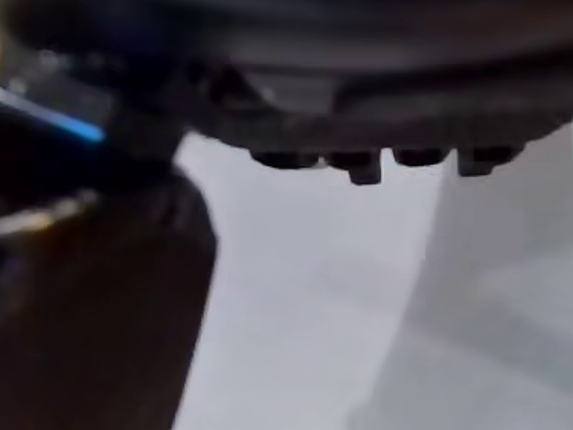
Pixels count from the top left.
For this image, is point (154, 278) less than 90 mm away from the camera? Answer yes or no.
yes

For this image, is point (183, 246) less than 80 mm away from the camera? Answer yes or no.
yes

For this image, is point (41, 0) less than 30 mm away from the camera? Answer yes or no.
no

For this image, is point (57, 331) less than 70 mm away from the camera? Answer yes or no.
yes

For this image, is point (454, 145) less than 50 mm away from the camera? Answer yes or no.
no

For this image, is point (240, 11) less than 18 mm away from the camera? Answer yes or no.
no

